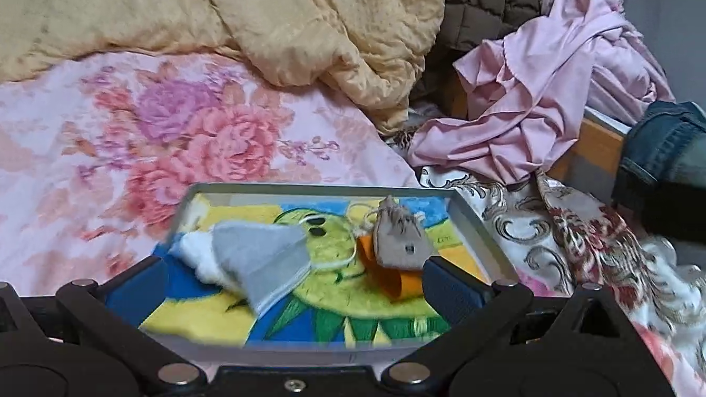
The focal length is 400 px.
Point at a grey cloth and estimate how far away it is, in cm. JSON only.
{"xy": [268, 259], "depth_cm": 36.2}
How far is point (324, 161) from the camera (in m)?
0.62
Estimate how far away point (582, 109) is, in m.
0.49
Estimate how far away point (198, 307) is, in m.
0.34
